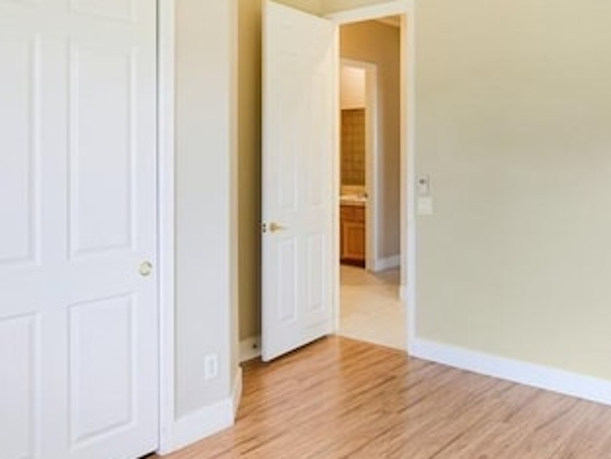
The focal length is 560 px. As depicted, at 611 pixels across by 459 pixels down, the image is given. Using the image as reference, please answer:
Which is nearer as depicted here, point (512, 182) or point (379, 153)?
point (512, 182)

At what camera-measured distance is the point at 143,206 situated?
2.64m

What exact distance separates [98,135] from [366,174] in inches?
172

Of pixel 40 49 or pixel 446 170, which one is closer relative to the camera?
pixel 40 49

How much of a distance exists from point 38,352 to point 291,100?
7.01ft

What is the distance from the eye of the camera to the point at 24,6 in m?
2.23

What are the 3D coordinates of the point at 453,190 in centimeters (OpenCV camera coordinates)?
(96, -25, 350)

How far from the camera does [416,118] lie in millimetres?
3622

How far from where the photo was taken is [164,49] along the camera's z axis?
2.60 m

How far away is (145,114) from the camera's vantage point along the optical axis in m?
2.59

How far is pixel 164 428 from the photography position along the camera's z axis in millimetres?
2817

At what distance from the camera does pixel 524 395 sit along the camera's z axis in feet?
10.3

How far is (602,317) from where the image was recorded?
2.91 m

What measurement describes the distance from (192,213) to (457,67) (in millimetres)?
1843

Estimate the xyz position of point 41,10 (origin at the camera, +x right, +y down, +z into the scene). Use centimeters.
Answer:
(-98, -85, 227)

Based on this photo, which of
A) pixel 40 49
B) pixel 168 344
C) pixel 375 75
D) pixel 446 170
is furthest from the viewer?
pixel 375 75

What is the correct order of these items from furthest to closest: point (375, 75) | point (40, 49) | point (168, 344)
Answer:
point (375, 75) > point (168, 344) > point (40, 49)

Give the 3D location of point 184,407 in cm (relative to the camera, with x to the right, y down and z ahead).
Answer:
(-53, 81, 289)

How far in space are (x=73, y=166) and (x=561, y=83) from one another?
96.9 inches

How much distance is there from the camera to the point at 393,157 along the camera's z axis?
6409 millimetres

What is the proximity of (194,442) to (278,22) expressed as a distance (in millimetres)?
2498

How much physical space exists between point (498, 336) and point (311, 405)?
1.18 m

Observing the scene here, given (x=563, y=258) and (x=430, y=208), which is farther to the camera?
(x=430, y=208)
